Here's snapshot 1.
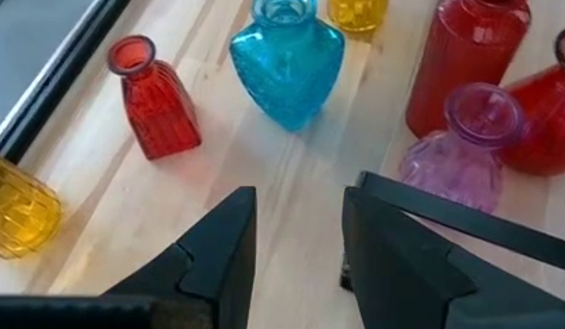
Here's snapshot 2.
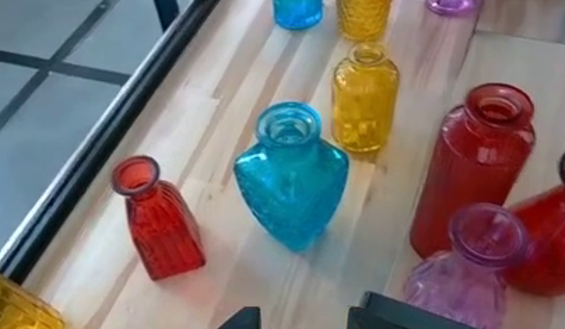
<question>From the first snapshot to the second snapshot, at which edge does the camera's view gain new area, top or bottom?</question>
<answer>Top.</answer>
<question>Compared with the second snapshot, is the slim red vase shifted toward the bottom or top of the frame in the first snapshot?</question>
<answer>Top.</answer>
